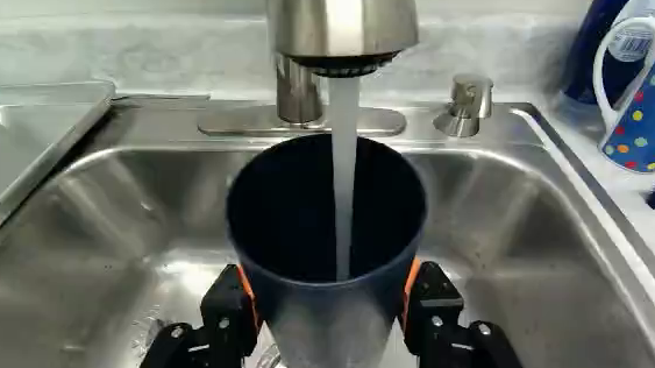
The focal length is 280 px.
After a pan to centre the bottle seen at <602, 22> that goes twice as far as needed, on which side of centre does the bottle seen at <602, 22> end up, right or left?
left
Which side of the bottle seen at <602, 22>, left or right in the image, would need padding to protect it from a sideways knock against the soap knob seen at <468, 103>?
left
